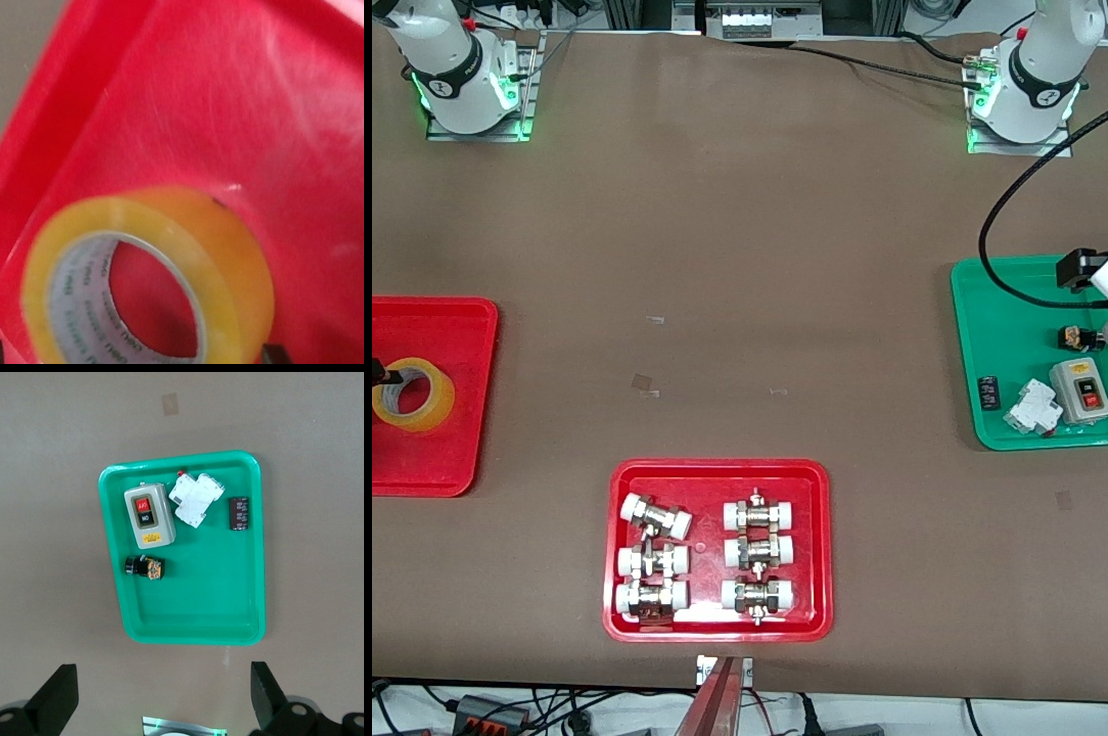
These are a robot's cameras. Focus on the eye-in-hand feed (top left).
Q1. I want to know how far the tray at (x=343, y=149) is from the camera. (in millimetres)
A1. 183

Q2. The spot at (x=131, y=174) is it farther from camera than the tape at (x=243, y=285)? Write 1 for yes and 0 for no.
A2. 1

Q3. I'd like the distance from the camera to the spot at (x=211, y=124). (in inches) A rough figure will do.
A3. 8

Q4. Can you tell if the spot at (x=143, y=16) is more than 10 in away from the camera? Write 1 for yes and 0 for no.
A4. 0

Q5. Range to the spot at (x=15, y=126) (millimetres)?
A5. 223

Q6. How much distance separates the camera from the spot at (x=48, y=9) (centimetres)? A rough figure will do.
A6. 24

